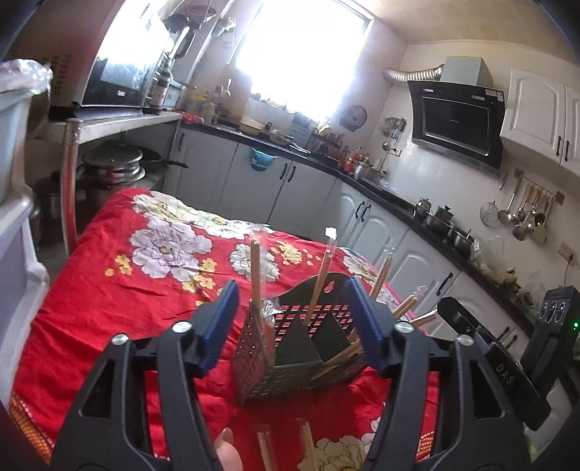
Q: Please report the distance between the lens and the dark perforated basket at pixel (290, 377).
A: Depth: 18.8 centimetres.
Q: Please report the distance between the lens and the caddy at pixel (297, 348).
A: Depth: 22.5 centimetres.
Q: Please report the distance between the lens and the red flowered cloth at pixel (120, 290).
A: Depth: 25.4 centimetres.
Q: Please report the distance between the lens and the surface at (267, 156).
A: Depth: 135.7 centimetres.
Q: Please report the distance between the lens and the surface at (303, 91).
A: Depth: 185.0 centimetres.
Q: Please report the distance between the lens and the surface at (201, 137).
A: Depth: 127.4 centimetres.
